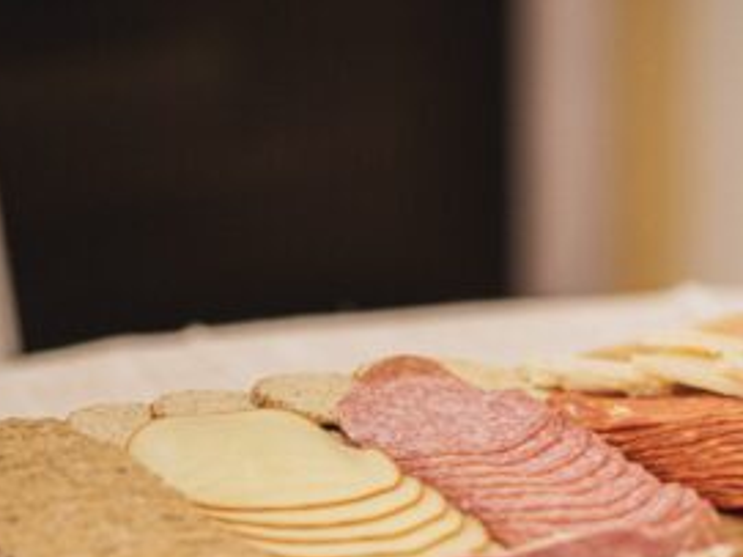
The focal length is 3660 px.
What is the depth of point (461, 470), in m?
1.19
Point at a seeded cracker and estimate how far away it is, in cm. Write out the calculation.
Position in the image: (201, 401)
Edges: (152, 407), (250, 399)
Size in the image = √((250 − 152)² + (407 − 399)²) = 98 px
Physical size ≈ 3.4 cm
Distance = focal length × physical size ÷ size in the image = 3660 × 3.4 ÷ 98 = 127.0 cm
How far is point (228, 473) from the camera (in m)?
1.18
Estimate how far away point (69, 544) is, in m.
1.11
